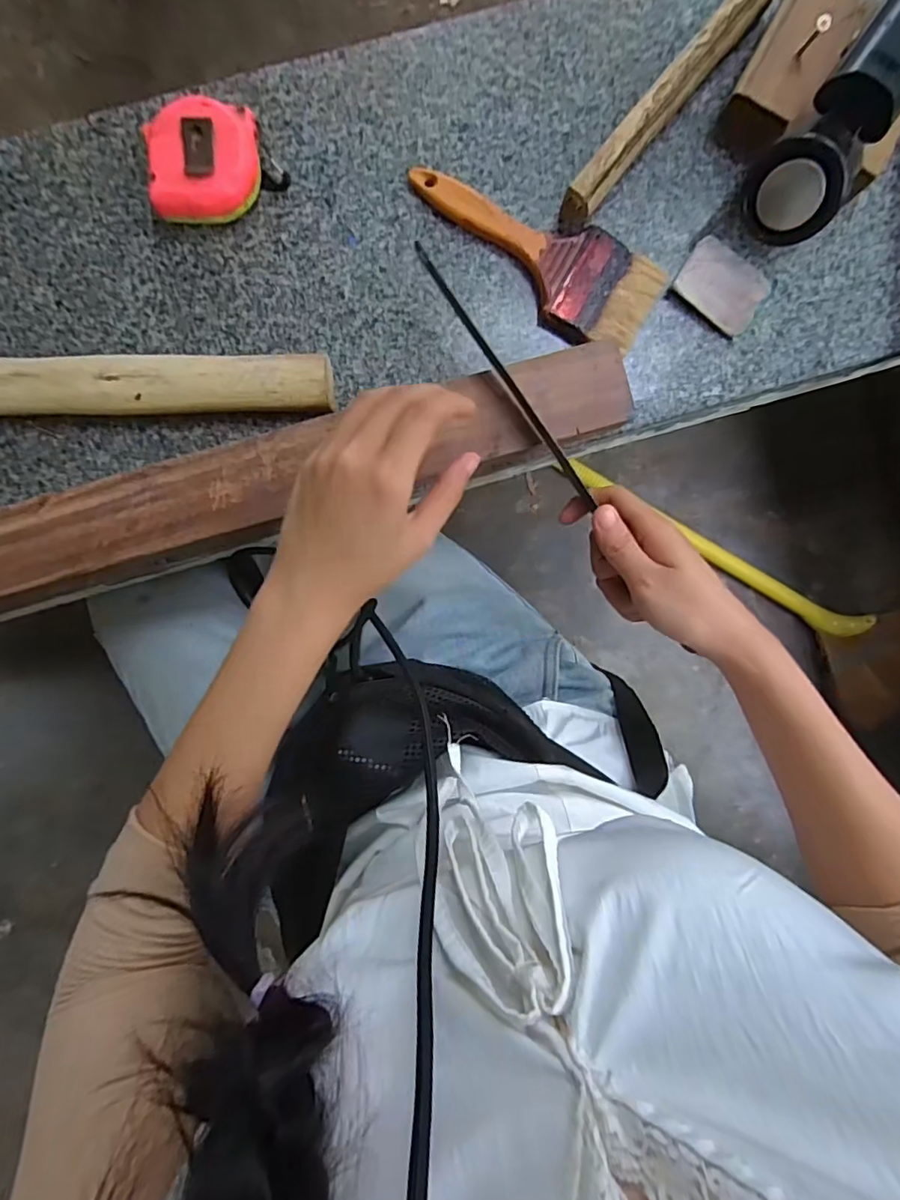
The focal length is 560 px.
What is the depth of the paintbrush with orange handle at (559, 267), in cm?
38.6
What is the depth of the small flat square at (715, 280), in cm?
39.4
